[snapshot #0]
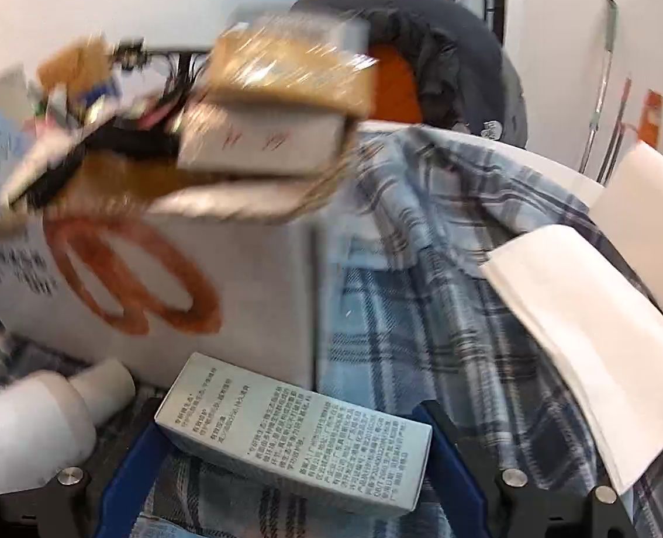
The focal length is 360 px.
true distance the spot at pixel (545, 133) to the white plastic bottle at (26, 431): 1.553 m
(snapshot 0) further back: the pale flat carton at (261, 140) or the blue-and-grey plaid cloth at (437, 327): The blue-and-grey plaid cloth
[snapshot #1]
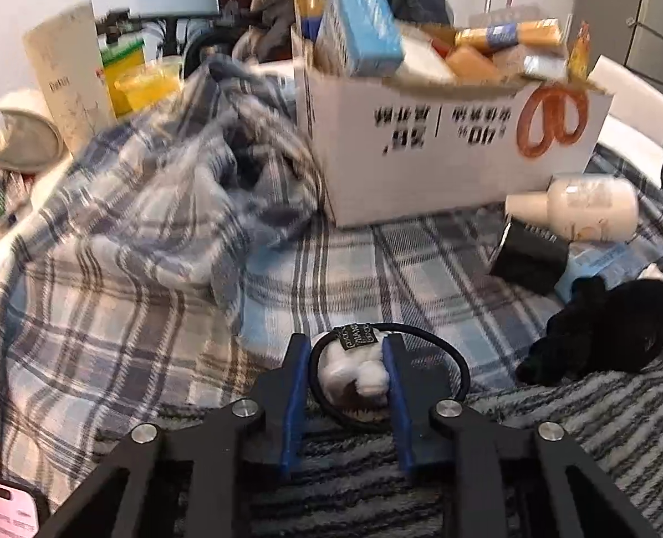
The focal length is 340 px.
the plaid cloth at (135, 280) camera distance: 0.162 m
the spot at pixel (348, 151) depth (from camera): 0.165 m
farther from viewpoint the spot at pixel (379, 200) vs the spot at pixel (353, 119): The spot at pixel (379, 200)
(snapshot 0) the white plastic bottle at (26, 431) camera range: 0.075 m
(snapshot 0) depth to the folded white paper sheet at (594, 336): 0.131 m
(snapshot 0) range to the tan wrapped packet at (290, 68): 0.099 m
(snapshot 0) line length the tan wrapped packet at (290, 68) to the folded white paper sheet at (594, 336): 0.164 m
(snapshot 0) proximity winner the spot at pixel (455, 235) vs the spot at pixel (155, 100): The spot at pixel (155, 100)
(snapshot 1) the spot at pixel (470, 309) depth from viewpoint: 0.171 m
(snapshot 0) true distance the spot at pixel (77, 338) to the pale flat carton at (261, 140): 0.126 m
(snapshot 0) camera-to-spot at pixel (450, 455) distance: 0.085 m
